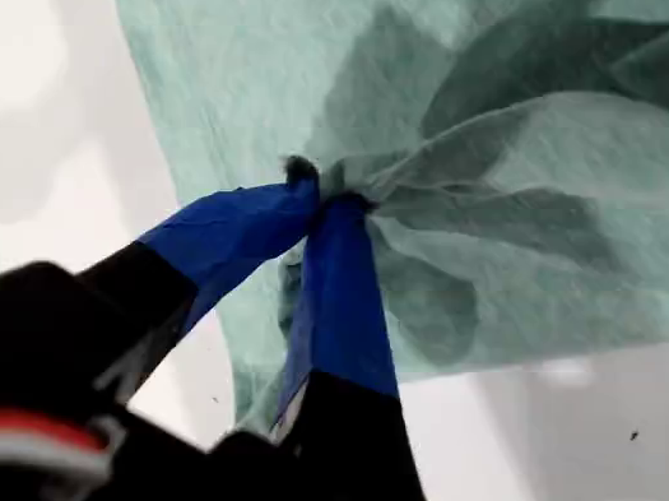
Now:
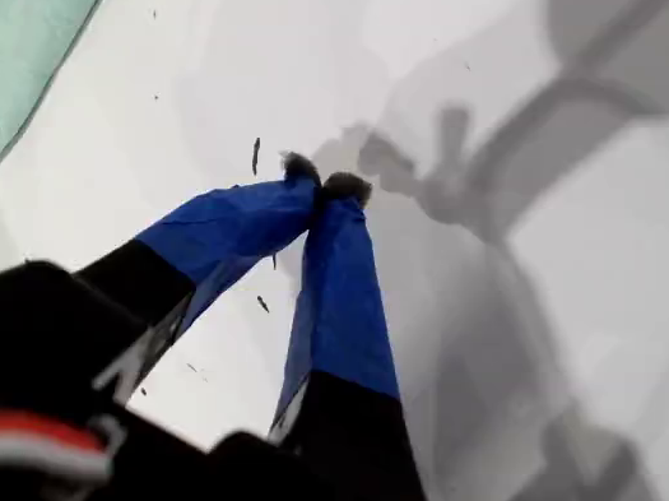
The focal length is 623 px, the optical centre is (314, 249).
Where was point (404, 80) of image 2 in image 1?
out of view
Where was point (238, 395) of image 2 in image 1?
out of view
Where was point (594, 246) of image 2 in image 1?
out of view
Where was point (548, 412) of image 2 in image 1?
out of view
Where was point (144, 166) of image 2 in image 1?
[459, 462]
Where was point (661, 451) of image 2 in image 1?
out of view
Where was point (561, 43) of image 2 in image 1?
out of view
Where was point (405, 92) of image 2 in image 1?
out of view
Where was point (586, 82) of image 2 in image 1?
out of view
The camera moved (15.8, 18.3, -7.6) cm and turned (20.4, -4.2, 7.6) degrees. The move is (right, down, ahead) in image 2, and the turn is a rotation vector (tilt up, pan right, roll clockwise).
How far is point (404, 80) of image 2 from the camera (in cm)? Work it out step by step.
Same point in image 1: out of view, so can't triangulate
Depth ≈ 18.7 cm
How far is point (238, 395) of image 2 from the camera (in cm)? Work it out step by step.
Same point in image 1: out of view, so can't triangulate
Depth ≈ 25.2 cm
